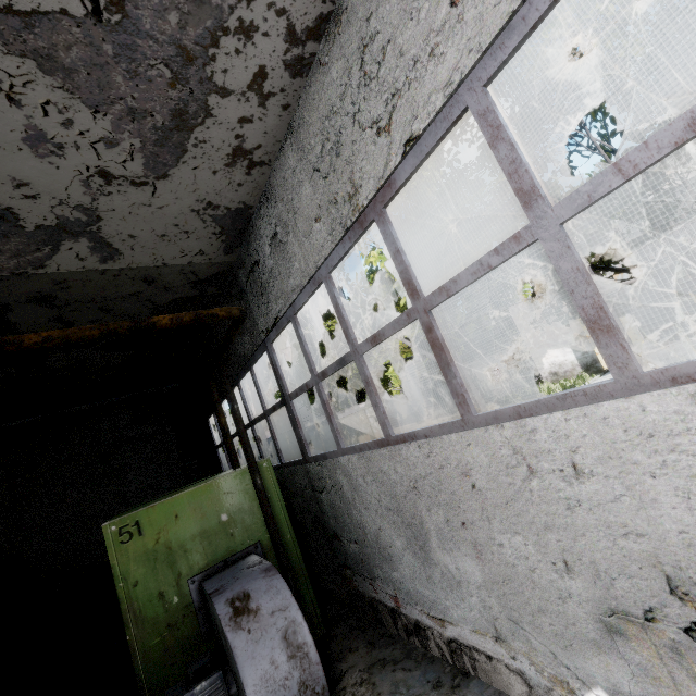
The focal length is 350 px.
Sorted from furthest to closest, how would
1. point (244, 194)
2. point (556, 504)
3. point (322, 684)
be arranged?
point (244, 194) → point (322, 684) → point (556, 504)

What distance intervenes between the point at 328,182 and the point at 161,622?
17.6 ft

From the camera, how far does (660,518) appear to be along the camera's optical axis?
2145mm

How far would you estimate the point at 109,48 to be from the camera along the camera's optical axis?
3123mm

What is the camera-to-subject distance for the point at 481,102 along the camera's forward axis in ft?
8.36

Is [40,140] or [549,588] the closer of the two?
[549,588]

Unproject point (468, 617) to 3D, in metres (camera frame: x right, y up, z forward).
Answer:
(1.28, -2.88, 3.72)

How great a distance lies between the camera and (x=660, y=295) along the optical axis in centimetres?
3472

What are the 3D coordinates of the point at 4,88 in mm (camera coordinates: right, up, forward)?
(-3073, 2323, 3117)

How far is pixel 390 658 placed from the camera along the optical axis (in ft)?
15.0

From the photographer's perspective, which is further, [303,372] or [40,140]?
[303,372]

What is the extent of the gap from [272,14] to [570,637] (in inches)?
240

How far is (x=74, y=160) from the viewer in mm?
3965

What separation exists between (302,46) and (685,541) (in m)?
5.29

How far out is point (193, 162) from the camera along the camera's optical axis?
4.57 metres

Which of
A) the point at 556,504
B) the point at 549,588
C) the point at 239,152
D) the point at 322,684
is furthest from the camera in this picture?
the point at 239,152

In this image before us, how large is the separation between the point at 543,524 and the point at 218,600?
123 inches

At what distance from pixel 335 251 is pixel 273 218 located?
1690mm

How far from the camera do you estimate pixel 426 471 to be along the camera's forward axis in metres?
3.78

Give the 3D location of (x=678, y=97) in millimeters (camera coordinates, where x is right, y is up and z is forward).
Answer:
(4509, 3424, 4754)

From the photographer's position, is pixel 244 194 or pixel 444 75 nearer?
pixel 444 75

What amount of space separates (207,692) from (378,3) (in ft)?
20.9

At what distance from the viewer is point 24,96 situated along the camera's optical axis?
3.22 m
